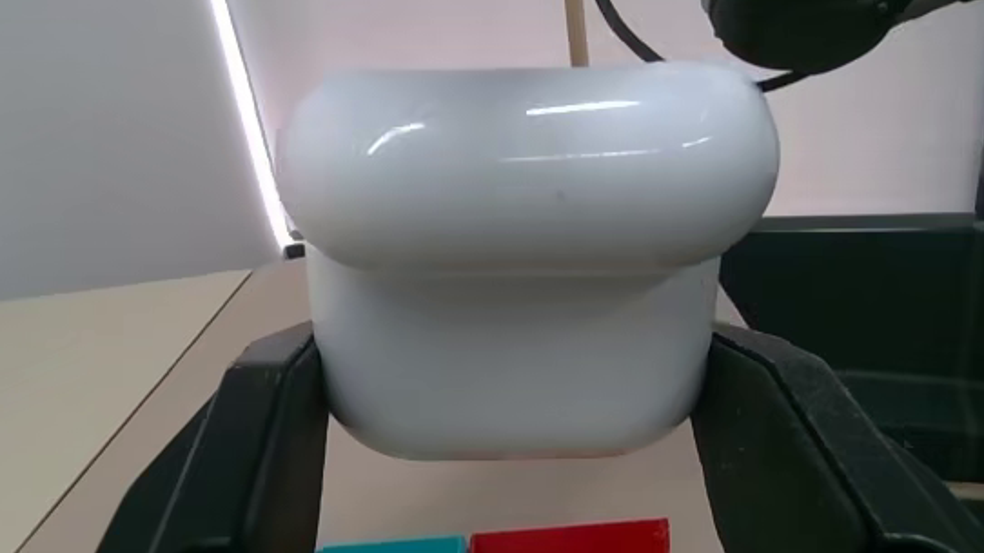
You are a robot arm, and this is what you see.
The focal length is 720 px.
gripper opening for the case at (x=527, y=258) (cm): 4.8
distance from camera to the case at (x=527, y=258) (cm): 7.4
